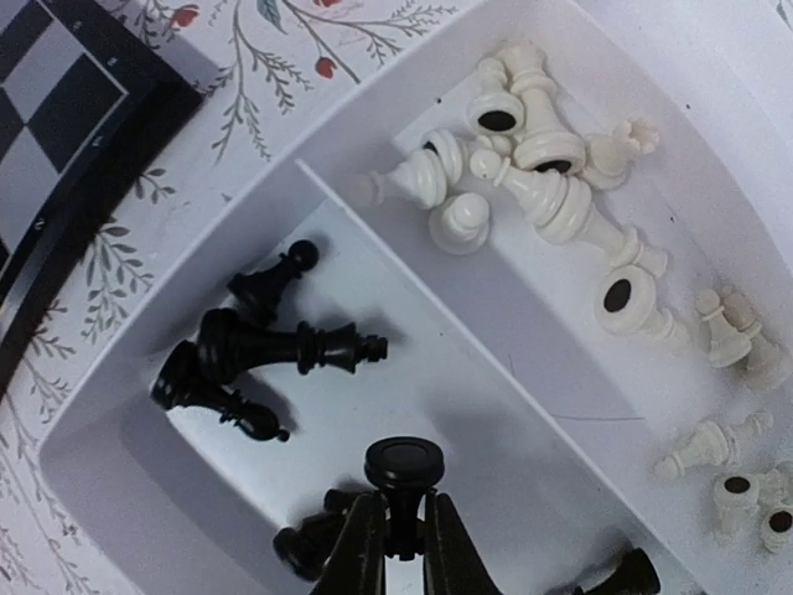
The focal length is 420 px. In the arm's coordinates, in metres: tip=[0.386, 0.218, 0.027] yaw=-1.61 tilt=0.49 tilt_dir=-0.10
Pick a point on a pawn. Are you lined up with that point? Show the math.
Pawn: at (260, 290)
Going straight down, the gripper lands at: (402, 486)
Gap right in the image ≈ -0.034 m
Gap up in the image ≈ 0.054 m
Image right, in the arm's axes = (cos(yaw), sin(yaw)) = (cos(-1.61), sin(-1.61)) = (-0.039, -0.999)
Image up, in the arm's axes = (-sin(yaw), cos(yaw)) = (0.999, -0.039)
Move = gap right × image right + gap up × image up = -0.034 × (-0.039, -0.999) + 0.054 × (0.999, -0.039) = (0.055, 0.032) m
New position = tip + move = (0.386, 0.218) + (0.055, 0.032) = (0.441, 0.250) m
Distance to move = √(0.055² + 0.032²) = 0.064 m
Lined up (within 0.02 m)? 0.064 ≥ 0.02, so no
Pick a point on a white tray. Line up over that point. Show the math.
White tray: at (552, 414)
Going straight down, the gripper lands at: (402, 486)
Gap right in the image ≈ 0.042 m
Gap up in the image ≈ 0.018 m
Image right, in the arm's axes = (cos(yaw), sin(yaw)) = (cos(-1.61), sin(-1.61)) = (-0.039, -0.999)
Image up, in the arm's axes = (-sin(yaw), cos(yaw)) = (0.999, -0.039)
Move = gap right × image right + gap up × image up = 0.042 × (-0.039, -0.999) + 0.018 × (0.999, -0.039) = (0.016, -0.043) m
New position = tip + move = (0.386, 0.218) + (0.016, -0.043) = (0.402, 0.175) m
Distance to move = √(0.016² + (-0.043)²) = 0.046 m
Lined up before the move (within 0.02 m)? 0.046 ≥ 0.02, so no
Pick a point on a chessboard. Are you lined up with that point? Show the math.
Chessboard: at (92, 104)
Going straight down, the gripper lands at: (402, 486)
Gap right in the image ≈ -0.092 m
Gap up in the image ≈ 0.112 m
Image right, in the arm's axes = (cos(yaw), sin(yaw)) = (cos(-1.61), sin(-1.61)) = (-0.039, -0.999)
Image up, in the arm's axes = (-sin(yaw), cos(yaw)) = (0.999, -0.039)
Move = gap right × image right + gap up × image up = -0.092 × (-0.039, -0.999) + 0.112 × (0.999, -0.039) = (0.115, 0.088) m
New position = tip + move = (0.386, 0.218) + (0.115, 0.088) = (0.501, 0.306) m
Distance to move = √(0.115² + 0.088²) = 0.145 m
Lined up (within 0.02 m)? 0.145 ≥ 0.02, so no
